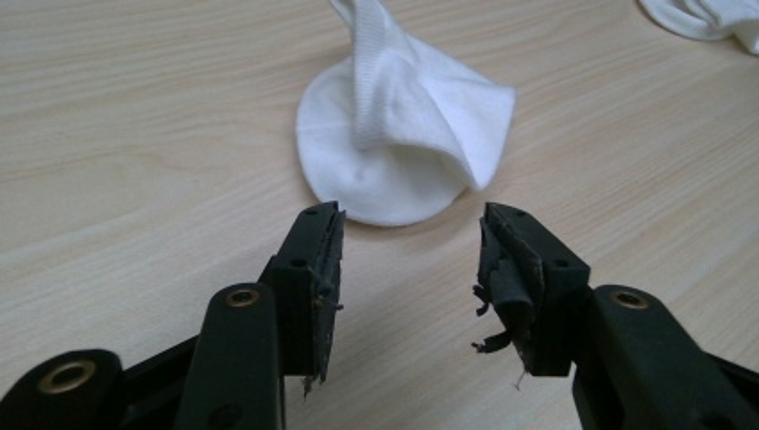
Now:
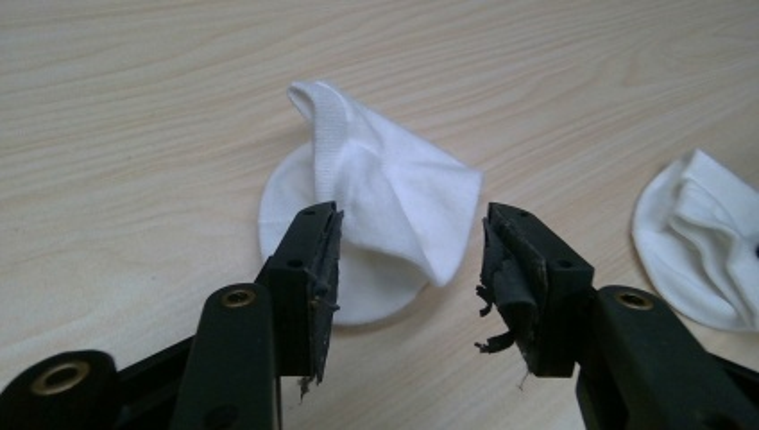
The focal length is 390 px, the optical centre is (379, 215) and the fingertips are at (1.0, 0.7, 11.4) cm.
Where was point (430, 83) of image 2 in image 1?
[461, 15]
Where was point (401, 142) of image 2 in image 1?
[436, 60]
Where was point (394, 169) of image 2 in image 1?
[430, 81]
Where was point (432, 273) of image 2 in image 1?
[471, 173]
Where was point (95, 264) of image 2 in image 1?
[139, 167]
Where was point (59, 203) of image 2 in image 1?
[100, 112]
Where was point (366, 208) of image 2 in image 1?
[407, 106]
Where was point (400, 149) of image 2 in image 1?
[434, 65]
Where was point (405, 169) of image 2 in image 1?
[440, 82]
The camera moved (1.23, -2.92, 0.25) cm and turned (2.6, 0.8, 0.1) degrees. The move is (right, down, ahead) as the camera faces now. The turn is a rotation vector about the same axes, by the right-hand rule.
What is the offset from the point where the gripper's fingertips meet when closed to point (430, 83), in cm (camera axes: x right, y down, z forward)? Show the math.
Same point in image 1: (461, 15)
Lens distortion: small
Without the rotation = (461, 15) rotated by (-2.6, -0.8, -0.1) degrees = (453, 37)
Shift in y = 37 - 83 = -46 px
Pixels from centre = 37 - 215 = -178 px
Depth = (focal length * move down - pixels from centre * move ahead) / shift = (390 * (-2.92) - (-178) * 0.25) / (-46) = (-1138.8 - (-44.5)) / (-46) = -1094.3 / (-46) = 23.8 cm
Right of the camera = (x - centre x) * depth / focal length = (430 - 379) * 23.8 / 390 = 3.1 cm
Down from the camera = (y - centre y) * depth / focal length = (83 - 215) * 23.8 / 390 = -8.1 cm
From the fingertips = (right, down, depth) - fingertips = (3.1, -8.1, 23.8) - (1.0, 0.7, 11.4) = (2.1, -8.8, 12.4) cm
If I closed now, would that point be between the fingertips? no
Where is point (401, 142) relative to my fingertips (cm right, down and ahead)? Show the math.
Same point in image 1: (436, 60)
Lens distortion: small
Without the rotation = (436, 60) rotated by (-2.6, -0.8, -0.1) degrees = (429, 80)
Shift in y = 80 - 142 = -62 px
Pixels from centre = 80 - 215 = -135 px
Depth = (focal length * move down - pixels from centre * move ahead) / shift = (390 * (-2.92) - (-135) * 0.25) / (-62) = (-1138.8 - (-33.75)) / (-62) = -1105.05 / (-62) = 17.8 cm
Right of the camera = (x - centre x) * depth / focal length = (401 - 379) * 17.8 / 390 = 1.0 cm
Down from the camera = (y - centre y) * depth / focal length = (142 - 215) * 17.8 / 390 = -3.3 cm
From the fingertips = (right, down, depth) - fingertips = (1.0, -3.3, 17.8) - (1.0, 0.7, 11.4) = (0.0, -4.0, 6.4) cm
If I closed now, would that point be between the fingertips? no
